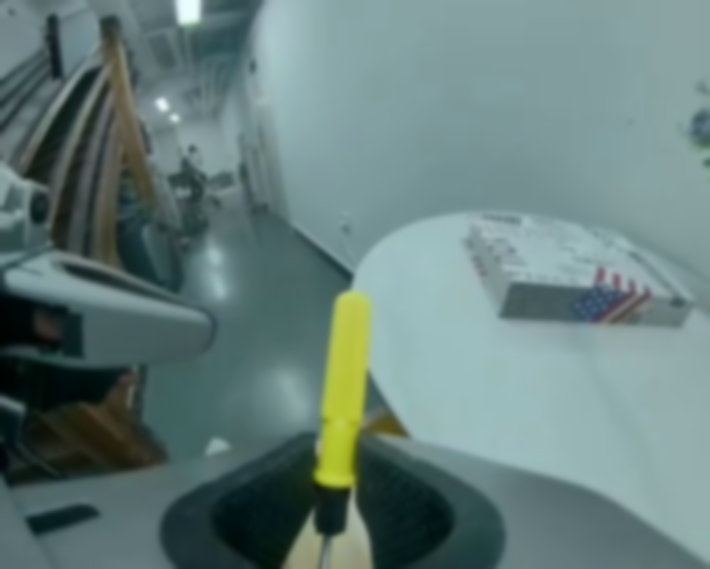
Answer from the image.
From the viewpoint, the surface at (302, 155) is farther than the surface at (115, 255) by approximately 0.7 m.
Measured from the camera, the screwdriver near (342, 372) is 0.1 m away.
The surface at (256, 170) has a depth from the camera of 3.1 m.
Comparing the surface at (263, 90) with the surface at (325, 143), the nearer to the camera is the surface at (325, 143).
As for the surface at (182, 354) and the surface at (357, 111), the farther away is the surface at (357, 111).
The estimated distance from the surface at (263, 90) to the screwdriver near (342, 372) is 2.9 m.
